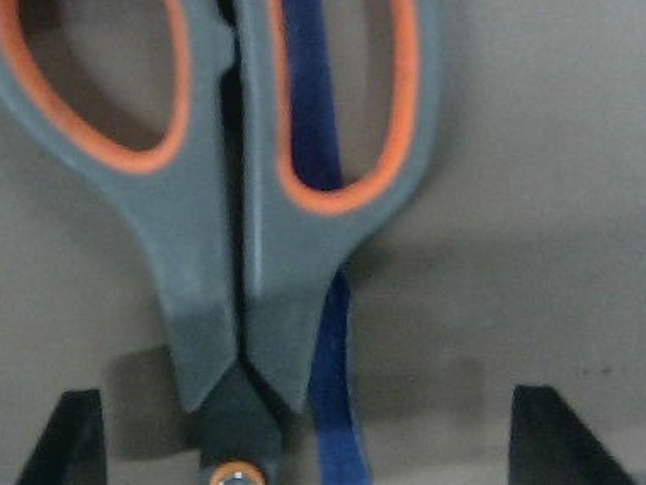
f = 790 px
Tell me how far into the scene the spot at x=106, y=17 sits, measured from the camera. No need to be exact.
14 centimeters.

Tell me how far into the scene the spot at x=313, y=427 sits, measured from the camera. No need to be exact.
15 centimeters.

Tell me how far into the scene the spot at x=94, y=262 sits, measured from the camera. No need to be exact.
14 centimeters.

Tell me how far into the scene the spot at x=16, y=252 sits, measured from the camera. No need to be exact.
14 centimeters.

